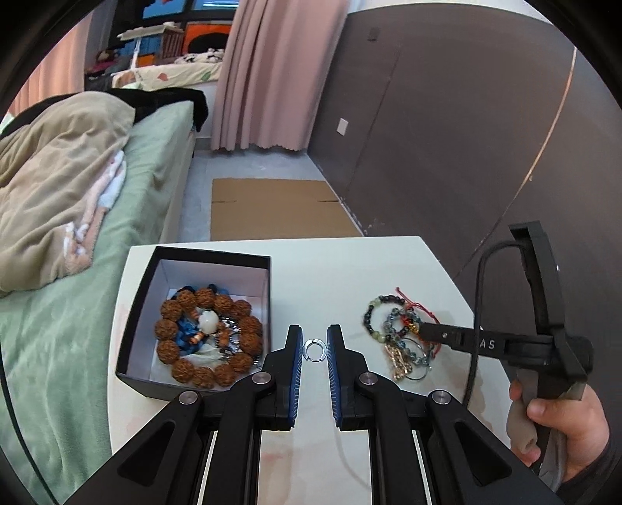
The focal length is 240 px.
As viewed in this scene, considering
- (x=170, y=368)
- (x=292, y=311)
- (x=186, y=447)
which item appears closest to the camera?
(x=186, y=447)

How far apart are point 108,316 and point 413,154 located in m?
0.961

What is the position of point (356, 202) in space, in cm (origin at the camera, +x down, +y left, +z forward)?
(-34.1, -22.0, 115.7)

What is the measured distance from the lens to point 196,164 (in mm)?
1262

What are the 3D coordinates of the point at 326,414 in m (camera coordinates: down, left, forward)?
(0.121, -0.012, 0.175)

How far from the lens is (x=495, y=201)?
501 mm

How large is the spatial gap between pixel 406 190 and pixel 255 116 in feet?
3.558

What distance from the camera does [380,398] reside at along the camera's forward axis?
0.222ft

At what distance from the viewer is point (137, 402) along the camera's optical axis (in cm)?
13.2

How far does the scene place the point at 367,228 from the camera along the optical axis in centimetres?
109.2

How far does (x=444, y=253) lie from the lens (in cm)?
70.3

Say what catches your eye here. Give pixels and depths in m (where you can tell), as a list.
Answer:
- white table (342, 271): 0.290 m
- black box (202, 258): 0.189 m
- small silver ring (314, 349)
- brown bead bracelet (210, 338)

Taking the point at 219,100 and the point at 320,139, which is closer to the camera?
the point at 219,100

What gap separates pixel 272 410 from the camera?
6.7 centimetres

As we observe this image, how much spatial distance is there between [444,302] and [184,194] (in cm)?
119.2

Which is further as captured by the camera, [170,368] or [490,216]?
[490,216]

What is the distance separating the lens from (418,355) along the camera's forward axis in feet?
0.763

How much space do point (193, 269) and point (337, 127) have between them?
135.5 centimetres
